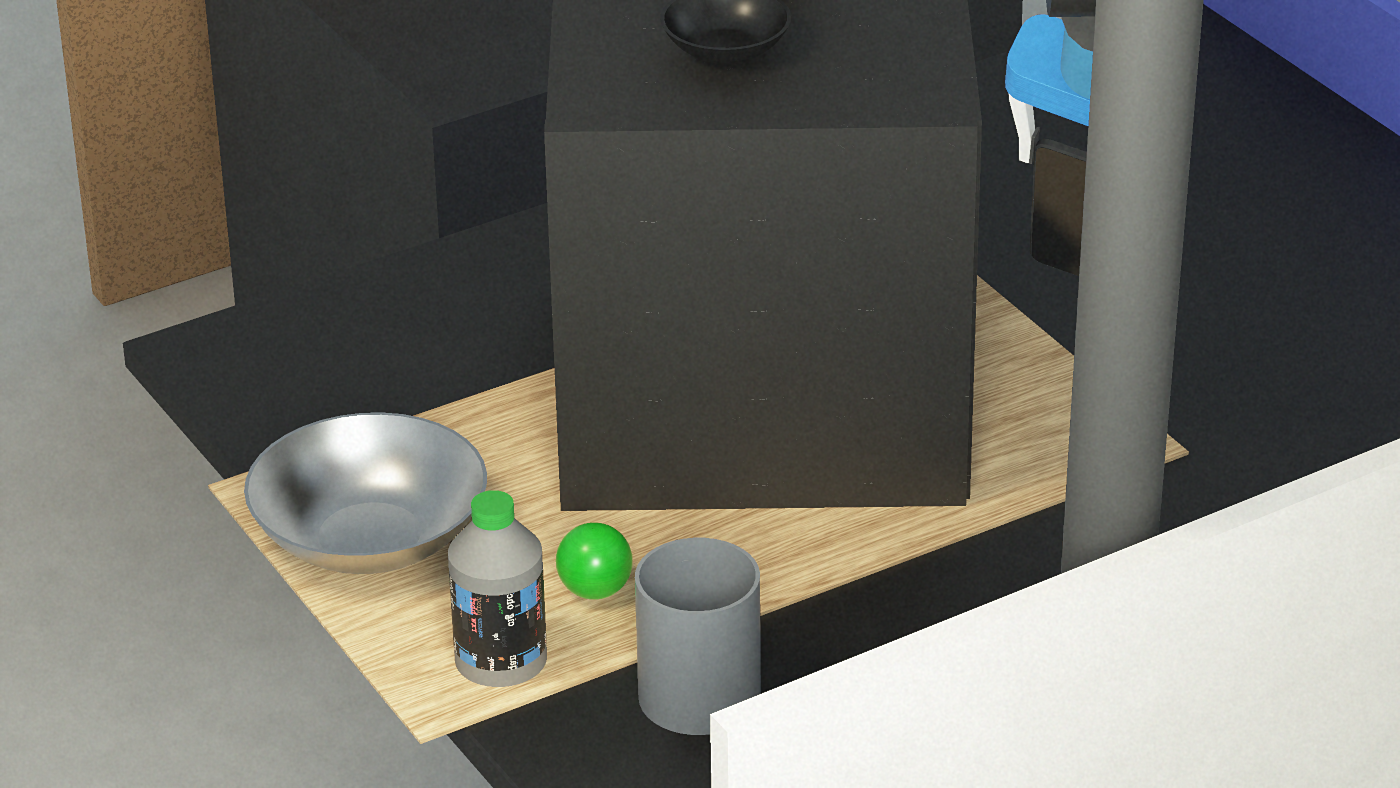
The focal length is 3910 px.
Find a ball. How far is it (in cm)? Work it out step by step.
Location: (594, 561)
Edge pixels: (556, 561), (632, 561)
Size in the image = 632 - 556 = 76 px
True size ≈ 5.5 cm
Distance from the camera = focal length × true size / size in the image = 3910 × 5.5 / 76 = 283.0 cm
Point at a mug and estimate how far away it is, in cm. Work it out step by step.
Location: (696, 632)
Edge pixels: (696, 538), (699, 734)
Size in the image = √((699 - 696)² + (734 - 538)²) = 196 px
True size ≈ 13.8 cm
Distance from the camera = focal length × true size / size in the image = 3910 × 13.8 / 196 = 275.3 cm
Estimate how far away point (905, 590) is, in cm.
289.0
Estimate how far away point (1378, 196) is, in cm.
333.0
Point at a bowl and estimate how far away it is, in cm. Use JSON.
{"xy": [365, 490], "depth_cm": 298.7}
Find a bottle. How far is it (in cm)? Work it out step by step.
Location: (497, 596)
Edge pixels: (450, 591), (543, 586)
Size in the image = √((543 - 450)² + (591 - 586)²) = 93 px
True size ≈ 6.6 cm
Distance from the camera = focal length × true size / size in the image = 3910 × 6.6 / 93 = 277.5 cm
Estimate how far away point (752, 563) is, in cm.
274.1
